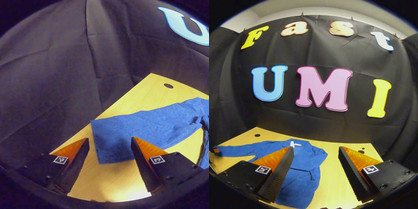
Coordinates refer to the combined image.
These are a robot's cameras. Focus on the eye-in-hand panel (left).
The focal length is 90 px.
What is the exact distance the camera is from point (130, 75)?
0.563 meters

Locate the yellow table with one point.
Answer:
(110,180)

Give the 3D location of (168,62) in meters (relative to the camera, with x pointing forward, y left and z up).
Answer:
(0.348, -0.327, 0.253)

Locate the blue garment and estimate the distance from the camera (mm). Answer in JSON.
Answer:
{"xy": [173, 125], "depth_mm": 178}

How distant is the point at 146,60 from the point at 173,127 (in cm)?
43.6

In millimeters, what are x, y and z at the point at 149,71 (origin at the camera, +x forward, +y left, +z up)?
(464, -257, 223)

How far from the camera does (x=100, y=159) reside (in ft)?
0.459

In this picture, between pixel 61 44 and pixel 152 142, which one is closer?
pixel 152 142

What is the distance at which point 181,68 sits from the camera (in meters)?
0.317

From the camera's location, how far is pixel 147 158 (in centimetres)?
6.8

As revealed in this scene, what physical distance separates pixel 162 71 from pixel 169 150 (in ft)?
1.510

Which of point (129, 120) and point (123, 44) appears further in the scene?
point (123, 44)

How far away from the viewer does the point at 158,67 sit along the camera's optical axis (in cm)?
40.8

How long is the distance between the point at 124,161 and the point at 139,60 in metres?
0.544

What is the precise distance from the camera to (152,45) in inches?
13.33

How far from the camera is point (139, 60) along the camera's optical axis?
456 mm

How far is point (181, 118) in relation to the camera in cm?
18.9

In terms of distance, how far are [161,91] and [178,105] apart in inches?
3.78
